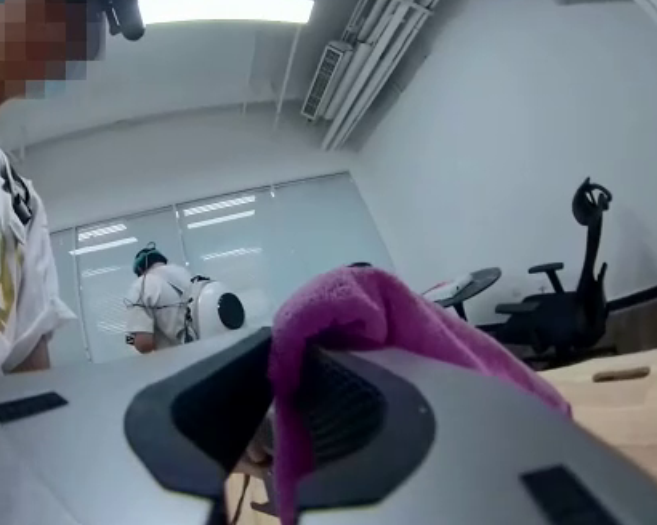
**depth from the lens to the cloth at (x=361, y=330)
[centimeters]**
10.5 cm

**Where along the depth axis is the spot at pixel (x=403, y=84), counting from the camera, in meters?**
2.036 m

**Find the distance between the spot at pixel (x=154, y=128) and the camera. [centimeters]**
205.3 cm

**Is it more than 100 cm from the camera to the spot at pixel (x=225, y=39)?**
Yes

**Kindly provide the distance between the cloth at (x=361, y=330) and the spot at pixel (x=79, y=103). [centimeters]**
313.2 cm

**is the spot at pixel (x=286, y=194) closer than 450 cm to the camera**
Yes

